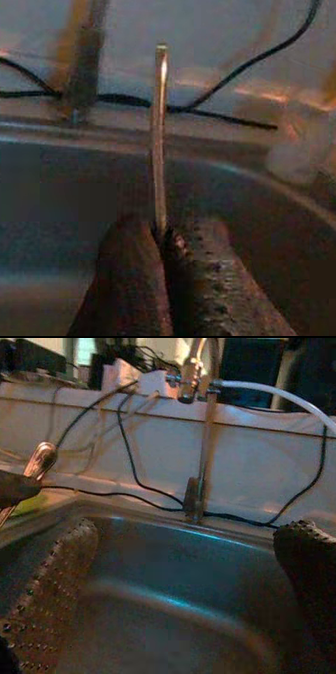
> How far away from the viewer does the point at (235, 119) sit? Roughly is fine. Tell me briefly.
Roughly 23 in from the viewpoint.
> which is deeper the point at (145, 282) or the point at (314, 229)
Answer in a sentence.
The point at (314, 229) sits farther back.
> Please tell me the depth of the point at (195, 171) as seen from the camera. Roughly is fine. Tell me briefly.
Close to 19 in.
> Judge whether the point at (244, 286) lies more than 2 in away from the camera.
yep
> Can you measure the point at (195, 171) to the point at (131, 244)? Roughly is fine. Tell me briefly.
~16 in
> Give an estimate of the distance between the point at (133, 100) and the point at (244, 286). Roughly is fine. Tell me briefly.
Approximately 19 in.
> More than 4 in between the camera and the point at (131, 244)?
nope
